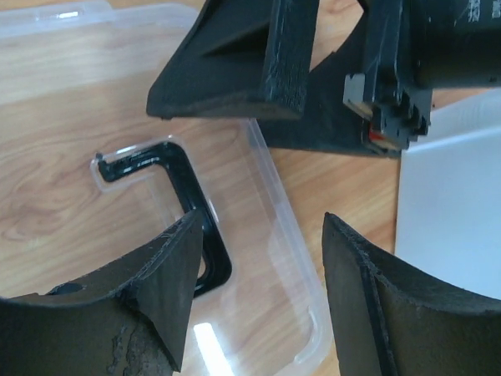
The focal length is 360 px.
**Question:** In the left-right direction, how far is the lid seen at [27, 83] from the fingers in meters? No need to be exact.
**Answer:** 0.12 meters left

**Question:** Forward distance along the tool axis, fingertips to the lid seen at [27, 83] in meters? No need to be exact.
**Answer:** roughly 0.07 meters

